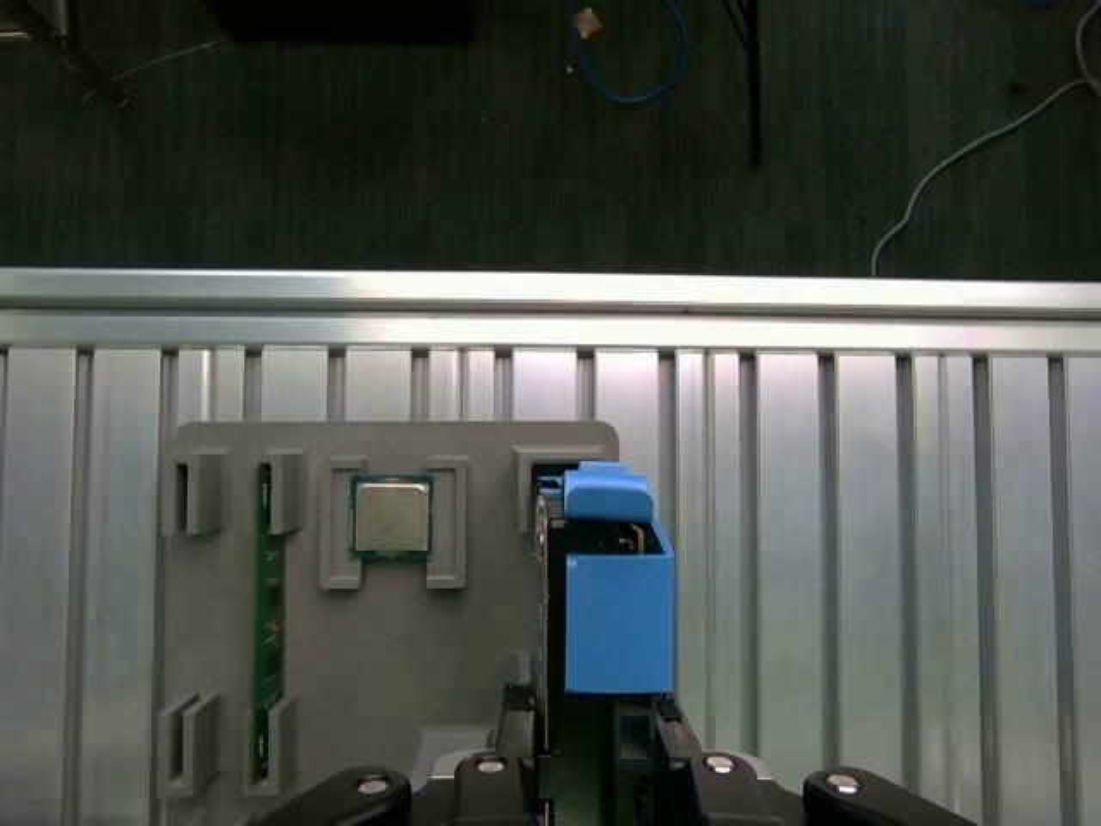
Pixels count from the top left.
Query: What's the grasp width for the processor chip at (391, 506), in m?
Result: Best guess: 0.034 meters.
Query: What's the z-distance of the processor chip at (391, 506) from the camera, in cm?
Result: Depth: 30.2 centimeters.
